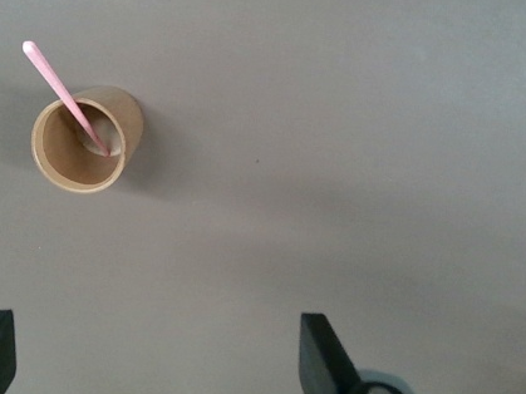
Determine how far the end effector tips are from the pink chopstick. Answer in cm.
20.9
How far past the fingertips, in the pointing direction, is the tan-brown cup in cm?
29.6
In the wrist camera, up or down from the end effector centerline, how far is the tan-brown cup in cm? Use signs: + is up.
1.3
